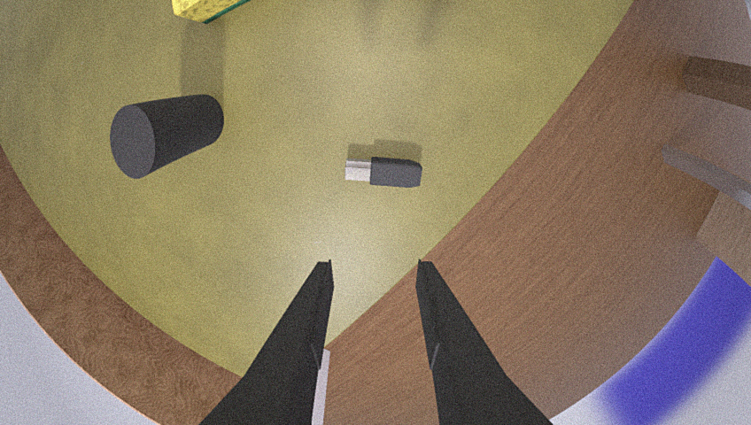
Question: How far sideways, vertically and forward or back is the plug at [384, 172] from the tool tip? (in inches)
Answer: 0.2 right, 0.2 up, 3.3 forward

Question: How far ahead, along the approach direction, is the point at [220, 237] from the gripper fingers? (in inches)
Answer: 3.7

Question: Is the cylinder at [163, 132] left or right of the gripper, and by how much? (in inches)
Answer: 3.8 left

Question: How far is the cylinder at [163, 132] displaced vertically from the end effector's aim, in the end effector frame? (in inches)
Answer: 1.7 up

Question: L/R offset to the point at [220, 237] from the tips? (in inches)
Answer: 4.7 left

Question: Relative to the hand, does the point at [94, 228] fall on the left or right?
Answer: left

Question: What's the horizontal offset of the point at [434, 244] from the tool tip in this view? (in inches)
Answer: 1.7 right

